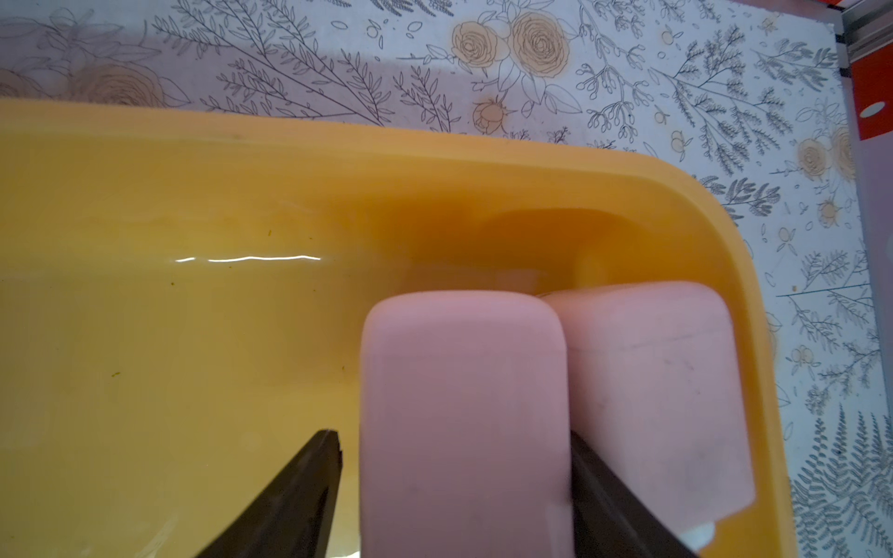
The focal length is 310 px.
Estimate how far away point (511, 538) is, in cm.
7.3
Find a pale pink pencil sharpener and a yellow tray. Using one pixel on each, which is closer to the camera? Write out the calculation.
Pale pink pencil sharpener: pixel (463, 401), depth ≈ 7.5 cm
Yellow tray: pixel (175, 370), depth ≈ 13.0 cm
Comparison: 7.5 < 13.0
Answer: pale pink pencil sharpener
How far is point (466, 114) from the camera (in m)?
0.172
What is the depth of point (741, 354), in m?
0.109
